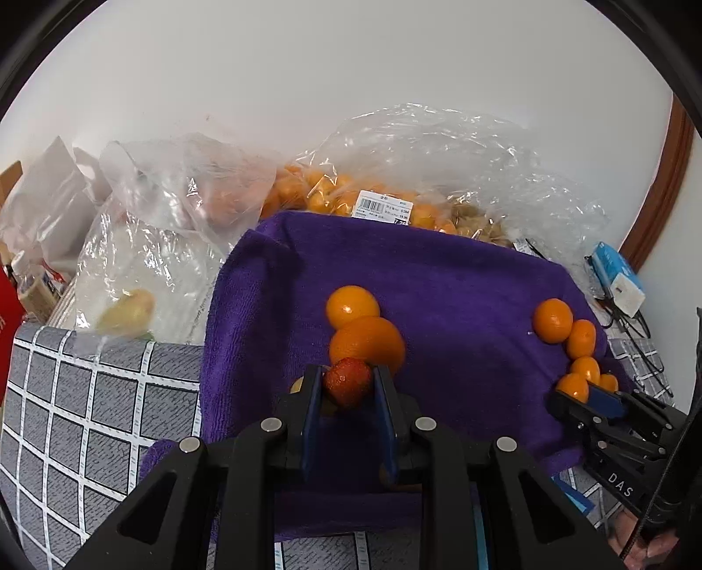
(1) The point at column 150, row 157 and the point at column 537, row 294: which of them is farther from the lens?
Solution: The point at column 537, row 294, I'd say.
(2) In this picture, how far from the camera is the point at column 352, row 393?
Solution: The camera is 107 mm from the point at column 352, row 393.
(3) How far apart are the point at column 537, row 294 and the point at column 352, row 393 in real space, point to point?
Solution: Around 250 mm, point to point.
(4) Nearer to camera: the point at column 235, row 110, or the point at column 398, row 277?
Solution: The nearer one is the point at column 398, row 277.
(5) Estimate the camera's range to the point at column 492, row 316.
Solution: I'd say 212 mm.
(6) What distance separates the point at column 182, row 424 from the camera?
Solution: Around 120 mm.
